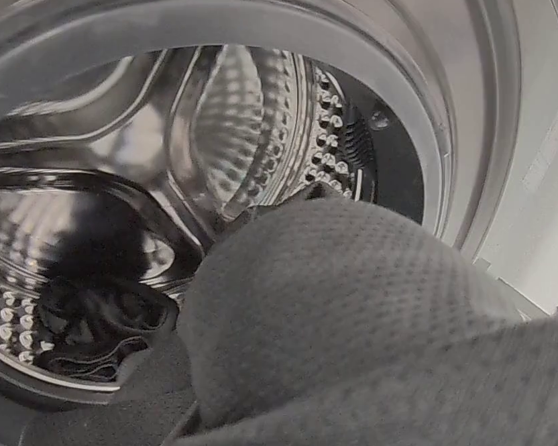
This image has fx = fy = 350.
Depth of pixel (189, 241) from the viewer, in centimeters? 50.3 centimeters
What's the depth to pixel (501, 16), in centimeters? 14.6 centimeters
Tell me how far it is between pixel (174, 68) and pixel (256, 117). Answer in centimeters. 13.9 centimeters
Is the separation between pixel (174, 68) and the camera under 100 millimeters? Nope
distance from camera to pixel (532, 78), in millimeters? 187 millimeters
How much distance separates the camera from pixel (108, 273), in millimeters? 463 millimeters
